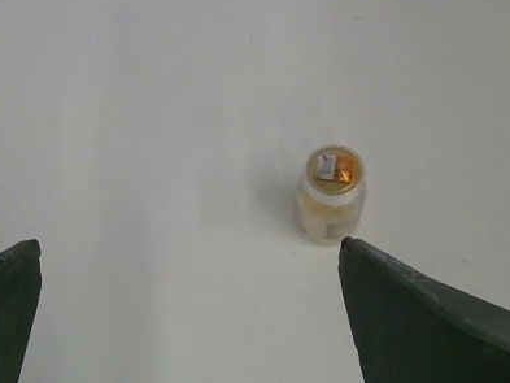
Estimate the small pill bottle's real width, not how big it looks in the image. Reply in plain English.
Answer:
The small pill bottle measures 0.046 metres across.
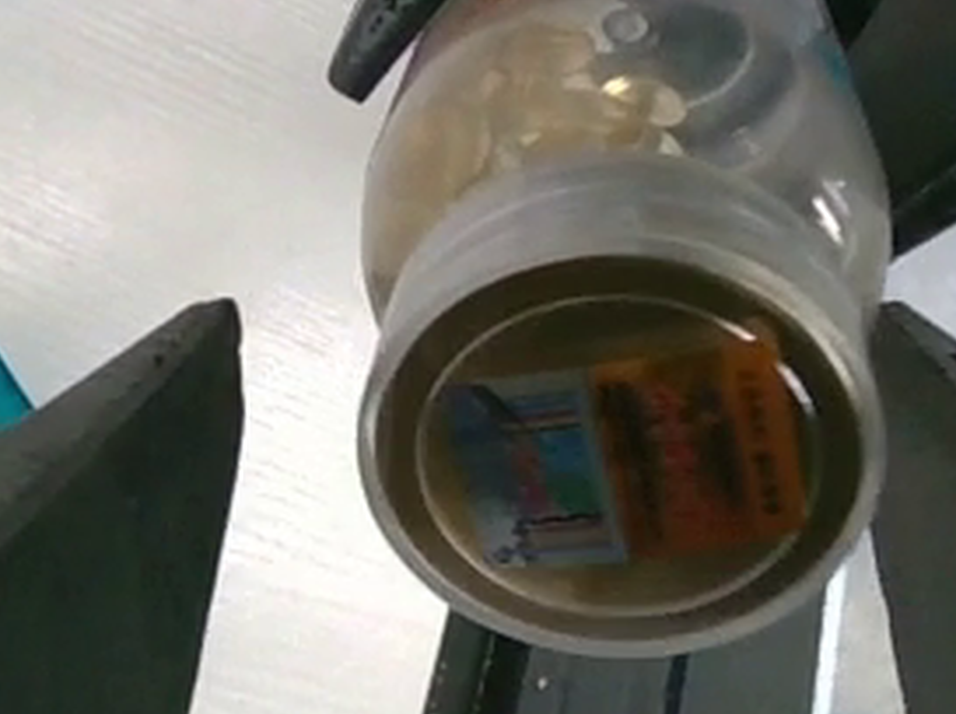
Estimate the orange sticker at (698, 428)'s real width, not how big it looks in the image. Reply in plain English.
Answer:
The orange sticker at (698, 428) measures 0.015 metres across.
